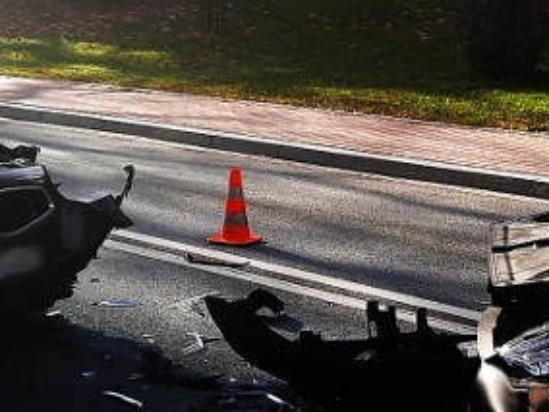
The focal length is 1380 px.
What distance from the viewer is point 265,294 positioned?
265 inches

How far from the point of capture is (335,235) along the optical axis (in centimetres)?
982

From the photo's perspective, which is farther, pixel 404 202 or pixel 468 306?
pixel 404 202

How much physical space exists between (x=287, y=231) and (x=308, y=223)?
37cm

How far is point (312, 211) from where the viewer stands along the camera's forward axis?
10.8 meters

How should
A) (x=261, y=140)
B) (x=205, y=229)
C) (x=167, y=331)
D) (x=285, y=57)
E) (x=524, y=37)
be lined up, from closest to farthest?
(x=167, y=331)
(x=205, y=229)
(x=261, y=140)
(x=524, y=37)
(x=285, y=57)

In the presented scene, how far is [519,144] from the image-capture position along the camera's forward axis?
13.8 metres

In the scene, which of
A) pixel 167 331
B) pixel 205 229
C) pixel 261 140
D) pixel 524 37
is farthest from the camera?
pixel 524 37

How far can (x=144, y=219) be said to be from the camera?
1039 cm

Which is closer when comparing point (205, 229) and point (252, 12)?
point (205, 229)

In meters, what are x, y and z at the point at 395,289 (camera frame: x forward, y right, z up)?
(8.04, 0.71, -0.48)

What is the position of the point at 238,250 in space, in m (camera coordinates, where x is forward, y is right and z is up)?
(9.28, -0.24, -0.30)

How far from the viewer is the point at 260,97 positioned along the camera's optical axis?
1835 centimetres

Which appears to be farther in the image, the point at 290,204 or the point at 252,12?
the point at 252,12

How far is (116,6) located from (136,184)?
17333mm

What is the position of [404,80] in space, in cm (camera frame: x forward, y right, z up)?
(1970, 187, 180)

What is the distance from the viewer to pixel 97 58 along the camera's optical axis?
23406 mm

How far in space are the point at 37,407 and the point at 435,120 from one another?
10.3 m

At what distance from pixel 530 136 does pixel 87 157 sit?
15.0ft

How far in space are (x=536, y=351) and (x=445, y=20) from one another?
20891mm

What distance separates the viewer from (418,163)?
12528 mm

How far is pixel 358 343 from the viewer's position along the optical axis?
5973 mm

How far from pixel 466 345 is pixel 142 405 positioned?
153cm
